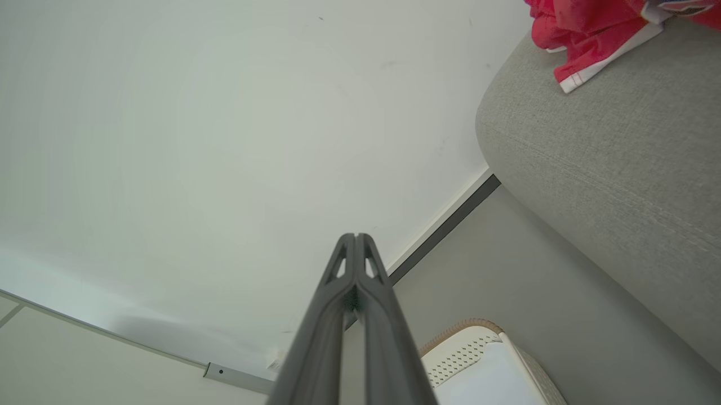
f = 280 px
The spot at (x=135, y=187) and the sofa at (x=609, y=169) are 90.6 cm apart.
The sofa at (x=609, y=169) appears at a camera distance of 20.6 cm.
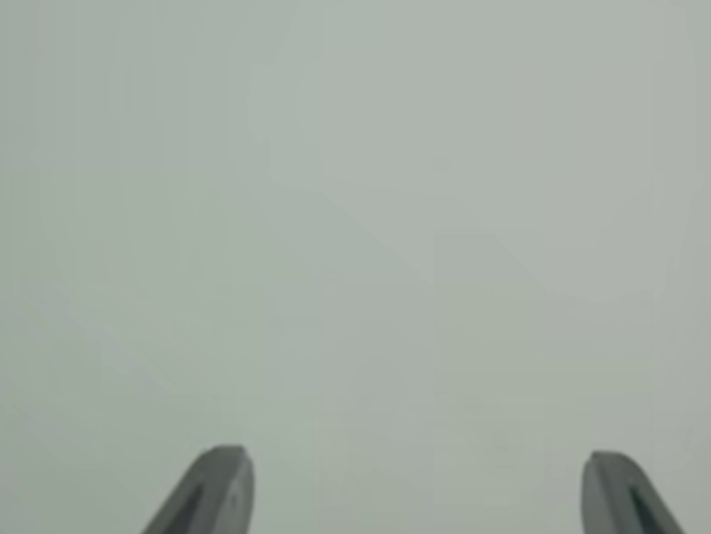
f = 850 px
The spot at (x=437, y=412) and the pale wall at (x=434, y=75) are 25.6 cm apart.
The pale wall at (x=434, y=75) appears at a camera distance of 64.2 cm.
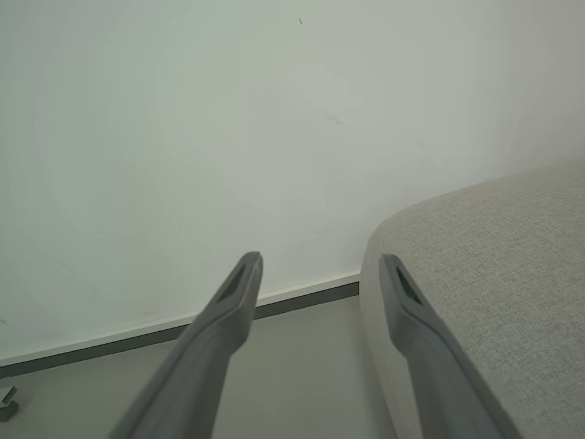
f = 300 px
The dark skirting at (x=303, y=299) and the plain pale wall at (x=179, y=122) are 47.0 cm apart.
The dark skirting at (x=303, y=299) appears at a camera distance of 74.1 cm.
